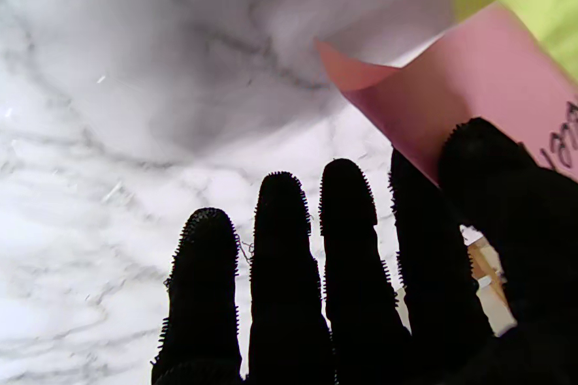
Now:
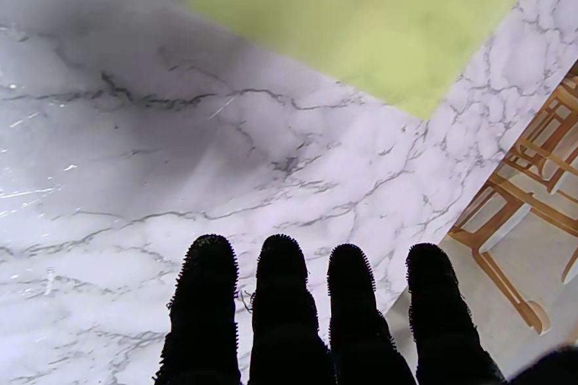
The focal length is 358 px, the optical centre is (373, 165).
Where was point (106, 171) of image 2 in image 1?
[218, 116]
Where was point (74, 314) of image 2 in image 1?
[111, 227]
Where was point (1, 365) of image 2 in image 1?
[23, 248]
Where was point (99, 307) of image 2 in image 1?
[133, 229]
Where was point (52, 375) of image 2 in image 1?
[55, 275]
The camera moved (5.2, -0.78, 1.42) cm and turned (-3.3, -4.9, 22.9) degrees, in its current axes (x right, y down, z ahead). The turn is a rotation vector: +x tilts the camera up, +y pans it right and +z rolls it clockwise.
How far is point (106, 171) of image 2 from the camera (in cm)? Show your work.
In image 1: (218, 116)
Lens distortion: small
Corrected for the turn = (218, 116) rotated by (3.3, 4.9, -22.9) degrees = (241, 154)
Parallax in x = 241 − 106 = 135 px
Pixels from centre = 241 − 373 = -132 px
Depth = (focal length × move right − pixels from centre × move ahead) ÷ parallax = (358 × 5.2 − (-132) × 1.42) ÷ 135 = (1861.6 − (-187.44)) ÷ 135 = 2049.04 ÷ 135 = 15.2 cm
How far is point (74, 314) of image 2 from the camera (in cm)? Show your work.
In image 1: (111, 227)
Lens distortion: small
Corrected for the turn = (111, 227) rotated by (3.3, 4.9, -22.9) degrees = (195, 288)
Parallax in x = 195 − 74 = 121 px
Pixels from centre = 195 − 373 = -178 px
Depth = (focal length × move right − pixels from centre × move ahead) ÷ parallax = (358 × 5.2 − (-178) × 1.42) ÷ 121 = (1861.6 − (-252.76)) ÷ 121 = 2114.36 ÷ 121 = 17.5 cm
